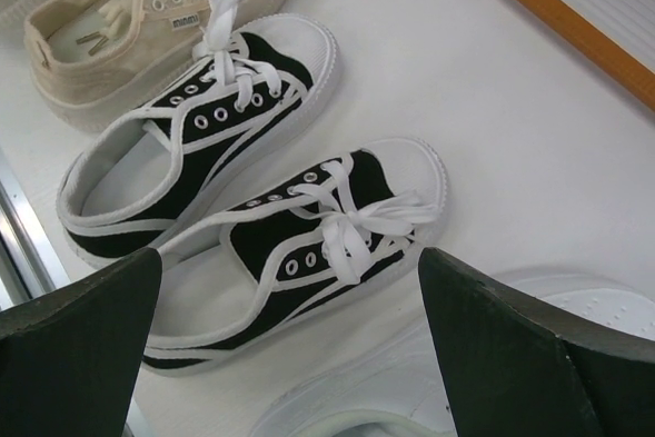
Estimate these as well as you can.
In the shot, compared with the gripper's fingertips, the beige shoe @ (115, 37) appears higher.
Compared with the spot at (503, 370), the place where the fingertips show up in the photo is higher.
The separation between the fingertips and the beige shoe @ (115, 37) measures 24 centimeters.
